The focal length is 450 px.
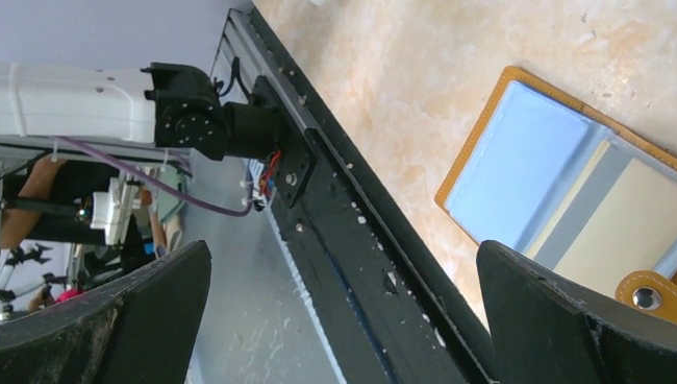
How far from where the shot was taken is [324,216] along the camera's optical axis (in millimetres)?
449

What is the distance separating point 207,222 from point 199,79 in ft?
1.066

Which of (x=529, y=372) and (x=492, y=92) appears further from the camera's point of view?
(x=492, y=92)

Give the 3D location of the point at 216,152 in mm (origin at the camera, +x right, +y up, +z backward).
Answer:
(-130, 42, -484)

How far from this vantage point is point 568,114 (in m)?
0.234

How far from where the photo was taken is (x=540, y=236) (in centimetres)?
24.1

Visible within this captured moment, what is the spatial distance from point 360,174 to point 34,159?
0.607 metres

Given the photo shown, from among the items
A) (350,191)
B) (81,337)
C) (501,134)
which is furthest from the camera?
(350,191)

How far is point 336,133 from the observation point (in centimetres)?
45.1

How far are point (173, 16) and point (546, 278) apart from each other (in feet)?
2.440

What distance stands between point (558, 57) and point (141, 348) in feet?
0.820

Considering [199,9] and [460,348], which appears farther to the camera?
[199,9]

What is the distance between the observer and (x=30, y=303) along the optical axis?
10.461 ft

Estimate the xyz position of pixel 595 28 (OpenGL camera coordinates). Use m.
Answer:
(0.137, 0.087, -0.232)

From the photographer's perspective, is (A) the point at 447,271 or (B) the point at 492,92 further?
(A) the point at 447,271

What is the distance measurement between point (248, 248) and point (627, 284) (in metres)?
0.483

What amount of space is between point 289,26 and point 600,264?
45.5 centimetres

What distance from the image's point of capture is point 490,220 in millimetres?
271

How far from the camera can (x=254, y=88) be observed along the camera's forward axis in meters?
0.605

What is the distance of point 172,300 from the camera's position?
0.117m

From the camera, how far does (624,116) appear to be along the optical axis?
217 millimetres

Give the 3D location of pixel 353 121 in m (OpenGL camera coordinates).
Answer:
(0.015, 0.066, -0.422)

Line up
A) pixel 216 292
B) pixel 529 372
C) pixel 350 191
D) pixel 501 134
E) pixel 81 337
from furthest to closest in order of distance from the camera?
pixel 216 292 → pixel 350 191 → pixel 501 134 → pixel 529 372 → pixel 81 337
